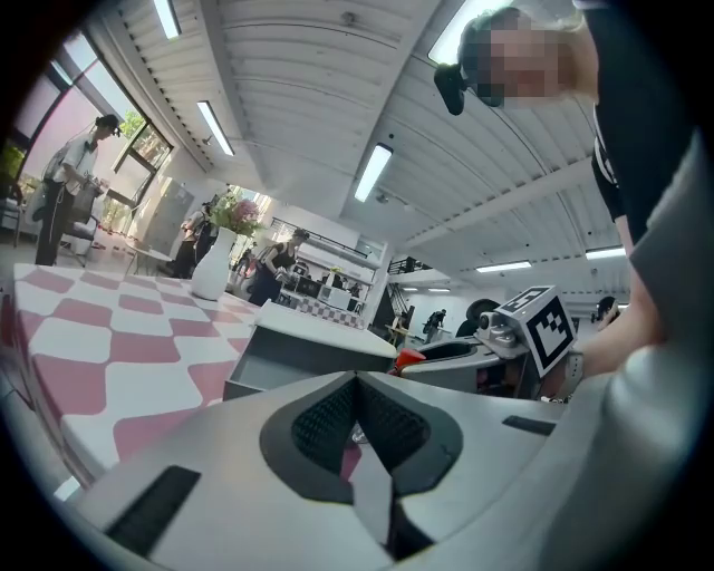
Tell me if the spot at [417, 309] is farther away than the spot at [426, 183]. Yes
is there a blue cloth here No
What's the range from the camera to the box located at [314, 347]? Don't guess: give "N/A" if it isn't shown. 0.8 feet
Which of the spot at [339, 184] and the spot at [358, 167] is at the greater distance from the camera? The spot at [339, 184]
